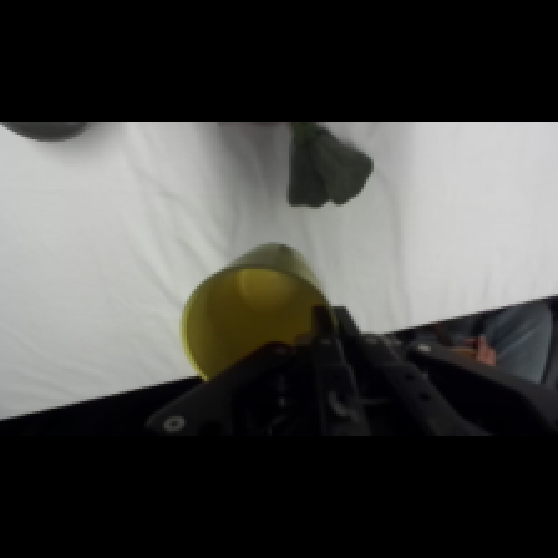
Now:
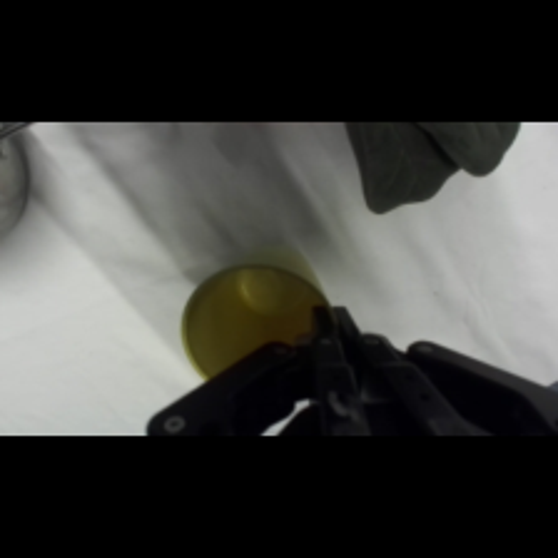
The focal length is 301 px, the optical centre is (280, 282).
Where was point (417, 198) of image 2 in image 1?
[312, 204]
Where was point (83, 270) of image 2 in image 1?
[119, 168]
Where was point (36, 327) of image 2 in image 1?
[74, 189]
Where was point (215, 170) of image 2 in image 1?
[216, 146]
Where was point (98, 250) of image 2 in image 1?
[133, 160]
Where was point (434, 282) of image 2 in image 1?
[311, 255]
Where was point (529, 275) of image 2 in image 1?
[361, 270]
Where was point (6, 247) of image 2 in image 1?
[78, 136]
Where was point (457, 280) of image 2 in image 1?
[323, 258]
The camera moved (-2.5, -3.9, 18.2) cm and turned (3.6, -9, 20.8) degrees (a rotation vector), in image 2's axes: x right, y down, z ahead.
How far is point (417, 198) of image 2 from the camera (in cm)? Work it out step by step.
Match in image 1: (312, 204)
Lens distortion: small
With the camera's turn undone = (312, 204) rotated by (-3.6, 9, -20.8) degrees = (332, 207)
Parallax in x = 332 - 417 = -85 px
Pixels from centre = 332 - 280 = 52 px
Depth = (focal length × move right - pixels from centre × move ahead) / parallax = (301 × (-2.5) - 52 × 18.2) / (-85) = (-752.5 - 946.4) / (-85) = -1698.9 / (-85) = 20.0 cm
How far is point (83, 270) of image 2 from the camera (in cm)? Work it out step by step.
Match in image 1: (119, 168)
Lens distortion: small
With the camera's turn undone = (119, 168) rotated by (-3.6, 9, -20.8) degrees = (153, 247)
Parallax in x = 153 - 83 = 70 px
Pixels from centre = 153 - 280 = -127 px
Depth = (focal length × move right - pixels from centre × move ahead) / parallax = (301 × (-2.5) - (-127) × 18.2) / 70 = (-752.5 - (-2311.4)) / 70 = 1558.9 / 70 = 22.3 cm
